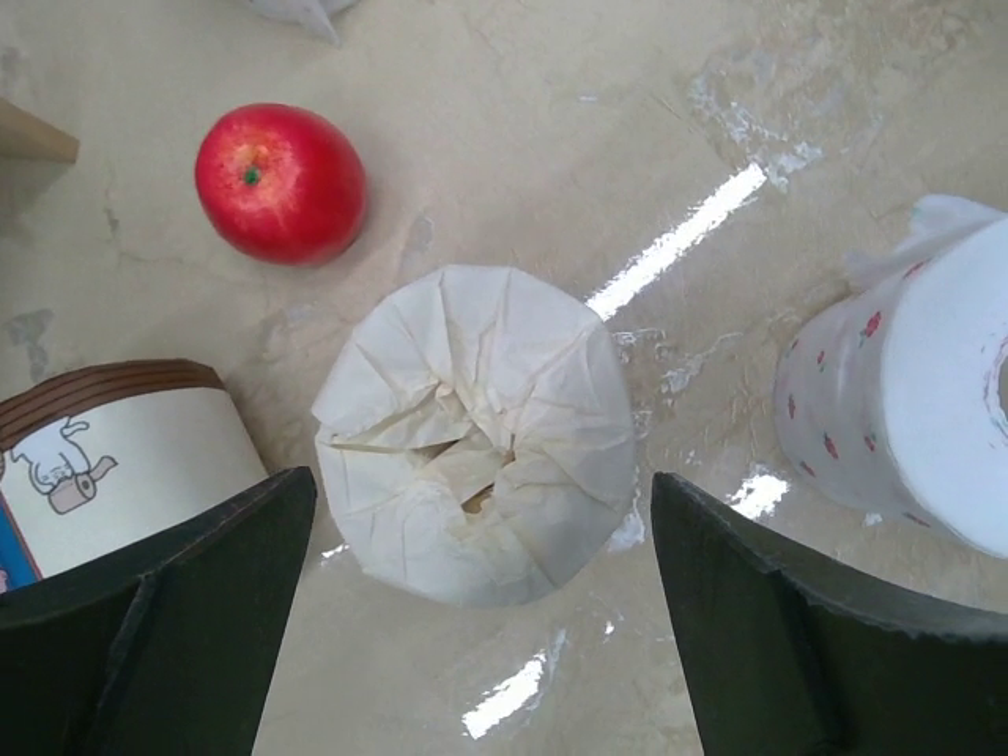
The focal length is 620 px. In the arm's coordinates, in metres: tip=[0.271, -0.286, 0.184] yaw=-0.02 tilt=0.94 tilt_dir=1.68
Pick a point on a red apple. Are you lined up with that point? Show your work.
Red apple: pixel (281, 189)
Spot straight below the gripper: (511, 473)
Offset right in the image ≈ -0.112 m
Offset up in the image ≈ 0.120 m
Image right, in the arm's axes = (cos(yaw), sin(yaw)) = (cos(-0.02), sin(-0.02)) = (1.000, -0.020)
Image up, in the arm's axes = (-sin(yaw), cos(yaw)) = (0.020, 1.000)
Move = offset right × image right + offset up × image up = -0.112 × (1.000, -0.020) + 0.120 × (0.020, 1.000) = (-0.110, 0.122) m
Goal = tip + move = (0.271, -0.286) + (-0.110, 0.122) = (0.161, -0.164) m
Length of the move = √((-0.110)² + 0.122²) = 0.164 m
Lined up (within 0.02 m)? 0.164 ≥ 0.02, so no
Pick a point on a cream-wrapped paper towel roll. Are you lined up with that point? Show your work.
Cream-wrapped paper towel roll: pixel (474, 444)
Spot straight below the gripper: (511, 473)
Offset right in the image ≈ -0.014 m
Offset up in the image ≈ 0.008 m
Image right, in the arm's axes = (cos(yaw), sin(yaw)) = (cos(-0.02), sin(-0.02)) = (1.000, -0.020)
Image up, in the arm's axes = (-sin(yaw), cos(yaw)) = (0.020, 1.000)
Move = offset right × image right + offset up × image up = -0.014 × (1.000, -0.020) + 0.008 × (0.020, 1.000) = (-0.014, 0.008) m
Goal = tip + move = (0.271, -0.286) + (-0.014, 0.008) = (0.257, -0.278) m
Length of the move = √((-0.014)² + 0.008²) = 0.016 m
Lined up (within 0.02 m)? 0.016 < 0.02, so yes
